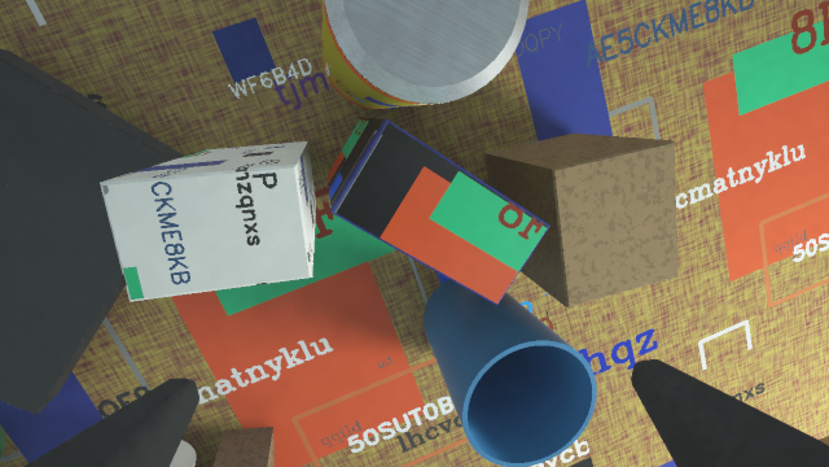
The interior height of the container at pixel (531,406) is 90 millimeters.
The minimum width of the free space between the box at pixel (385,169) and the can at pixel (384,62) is 5 millimeters.
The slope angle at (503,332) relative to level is 88°.
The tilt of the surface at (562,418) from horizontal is 88°.
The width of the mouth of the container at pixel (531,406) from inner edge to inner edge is 57 millimeters.
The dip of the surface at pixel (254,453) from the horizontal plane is 90°.
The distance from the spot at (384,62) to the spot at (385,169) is 42 millimeters.
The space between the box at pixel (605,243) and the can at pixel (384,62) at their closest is 53 millimeters.
